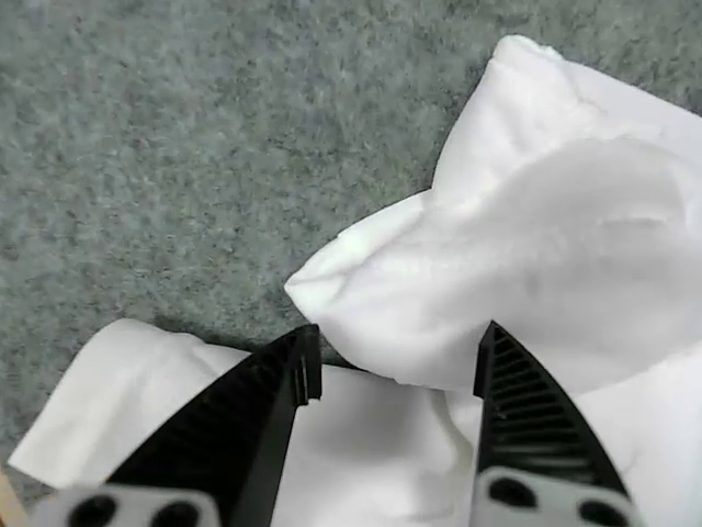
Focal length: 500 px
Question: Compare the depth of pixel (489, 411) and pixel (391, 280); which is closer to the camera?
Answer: pixel (489, 411)

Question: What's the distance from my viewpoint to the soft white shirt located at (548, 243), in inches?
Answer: 5.0 inches

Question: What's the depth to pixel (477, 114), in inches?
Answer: 4.9 inches

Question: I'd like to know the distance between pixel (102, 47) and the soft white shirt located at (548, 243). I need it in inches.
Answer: 4.8 inches

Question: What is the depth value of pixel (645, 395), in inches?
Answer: 5.5 inches

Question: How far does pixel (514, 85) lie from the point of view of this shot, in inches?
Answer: 4.8 inches

